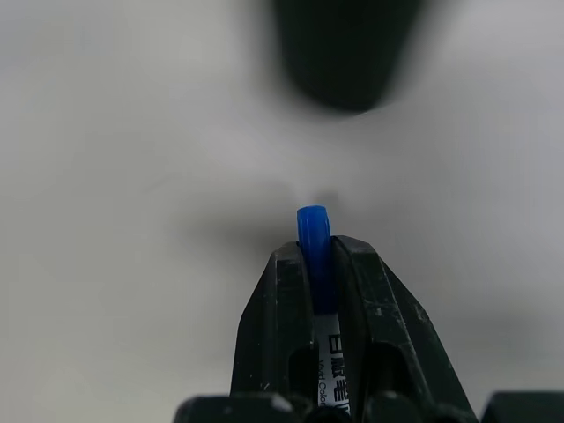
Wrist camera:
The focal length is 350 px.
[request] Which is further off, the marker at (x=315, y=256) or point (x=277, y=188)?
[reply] point (x=277, y=188)
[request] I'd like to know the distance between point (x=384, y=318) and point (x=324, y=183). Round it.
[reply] 3 inches
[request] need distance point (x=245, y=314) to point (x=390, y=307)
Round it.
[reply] 1 inch
